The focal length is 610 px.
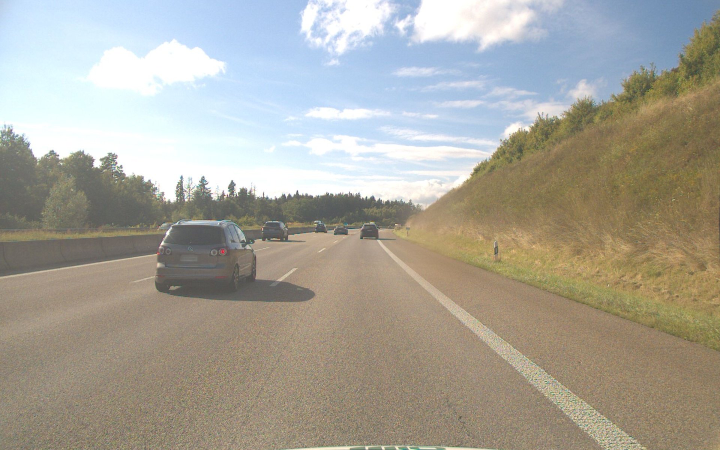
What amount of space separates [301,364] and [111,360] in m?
2.18

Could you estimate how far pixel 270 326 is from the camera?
923cm

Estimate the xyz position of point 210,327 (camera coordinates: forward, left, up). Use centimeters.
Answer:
(899, 230, -151)

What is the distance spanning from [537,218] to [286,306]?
20877mm

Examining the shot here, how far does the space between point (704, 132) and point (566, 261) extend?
31.3ft

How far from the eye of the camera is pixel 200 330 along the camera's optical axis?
28.7ft

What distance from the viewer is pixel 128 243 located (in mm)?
27961

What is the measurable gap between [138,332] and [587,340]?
624 centimetres

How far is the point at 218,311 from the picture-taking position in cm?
1099

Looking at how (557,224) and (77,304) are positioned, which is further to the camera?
(557,224)

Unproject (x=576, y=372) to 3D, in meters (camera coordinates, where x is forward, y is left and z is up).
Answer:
(6.45, -2.25, -1.53)

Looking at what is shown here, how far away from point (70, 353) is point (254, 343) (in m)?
2.17

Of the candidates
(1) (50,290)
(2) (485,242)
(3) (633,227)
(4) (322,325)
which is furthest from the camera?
(2) (485,242)

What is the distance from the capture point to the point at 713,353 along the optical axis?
7.54 metres

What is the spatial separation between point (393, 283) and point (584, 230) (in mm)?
9385

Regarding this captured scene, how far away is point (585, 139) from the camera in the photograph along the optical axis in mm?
48740

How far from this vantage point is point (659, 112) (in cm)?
3739

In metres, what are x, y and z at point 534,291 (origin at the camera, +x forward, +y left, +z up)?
(14.28, -3.98, -1.59)

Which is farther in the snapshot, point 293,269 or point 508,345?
point 293,269

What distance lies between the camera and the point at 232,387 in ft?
18.9

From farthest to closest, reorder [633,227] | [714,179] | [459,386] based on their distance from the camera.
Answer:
[633,227]
[714,179]
[459,386]

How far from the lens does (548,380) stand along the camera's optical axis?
610 centimetres

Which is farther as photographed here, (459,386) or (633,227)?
(633,227)
